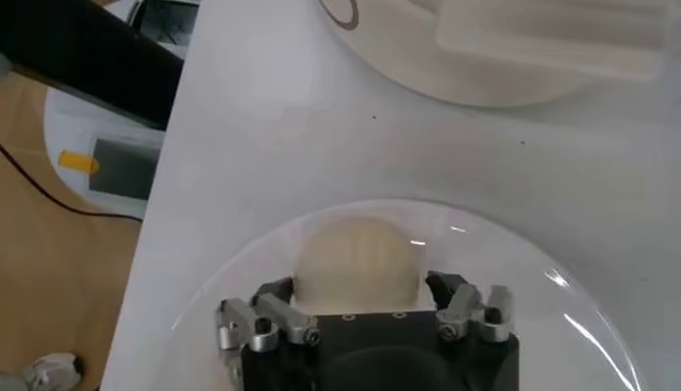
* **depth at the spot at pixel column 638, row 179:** 258 mm
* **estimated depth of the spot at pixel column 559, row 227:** 254 mm
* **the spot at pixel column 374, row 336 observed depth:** 147 mm
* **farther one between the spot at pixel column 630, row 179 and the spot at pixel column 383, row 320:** the spot at pixel column 630, row 179
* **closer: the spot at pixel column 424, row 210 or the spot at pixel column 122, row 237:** the spot at pixel column 424, row 210
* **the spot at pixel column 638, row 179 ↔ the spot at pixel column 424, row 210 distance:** 168 mm
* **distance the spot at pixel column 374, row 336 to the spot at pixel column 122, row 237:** 1029 mm
